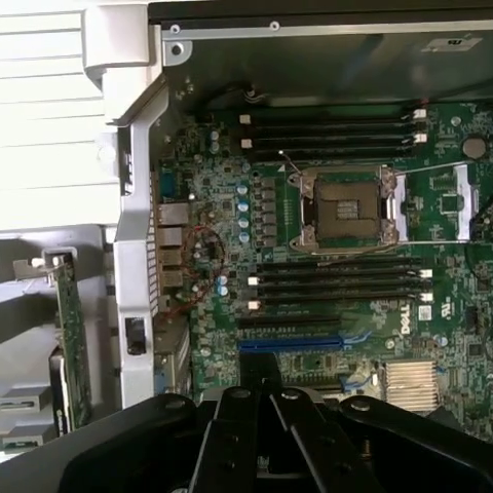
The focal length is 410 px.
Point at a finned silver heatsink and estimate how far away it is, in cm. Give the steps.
Position in the image: (412, 387)
Opposite edges: (386, 386), (437, 386)
Size in the image = 437 - 386 = 51 px
Real size ≈ 4.6 cm
Distance from the camera = focal length × real size / size in the image = 410 × 4.6 / 51 = 37.0 cm
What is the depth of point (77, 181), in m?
0.369
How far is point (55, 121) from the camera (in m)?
0.366
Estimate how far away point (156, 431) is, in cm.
9.3
